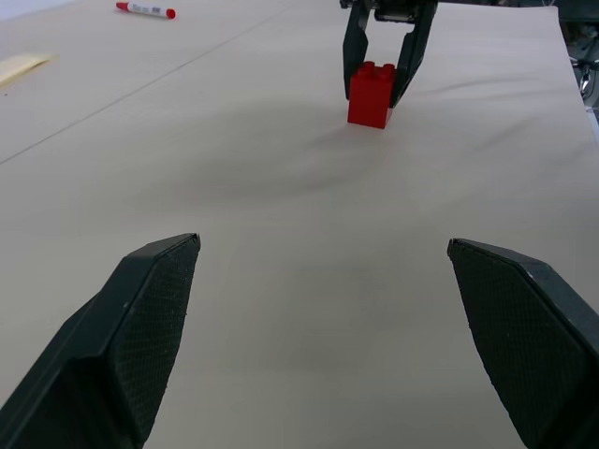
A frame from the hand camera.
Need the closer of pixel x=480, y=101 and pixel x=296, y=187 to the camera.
pixel x=296, y=187
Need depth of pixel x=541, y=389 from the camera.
0.065 m
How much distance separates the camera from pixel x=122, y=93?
0.381 m
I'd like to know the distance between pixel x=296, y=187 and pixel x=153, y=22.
0.512 m
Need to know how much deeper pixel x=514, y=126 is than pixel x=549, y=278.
0.229 m
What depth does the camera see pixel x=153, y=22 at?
0.584 m
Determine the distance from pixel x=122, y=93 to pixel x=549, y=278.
0.417 m
